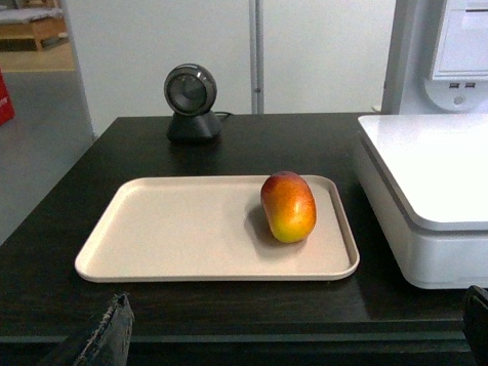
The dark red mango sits 0.455 m from the camera.
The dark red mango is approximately 0.059 m in width.
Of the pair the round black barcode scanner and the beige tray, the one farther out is the round black barcode scanner.
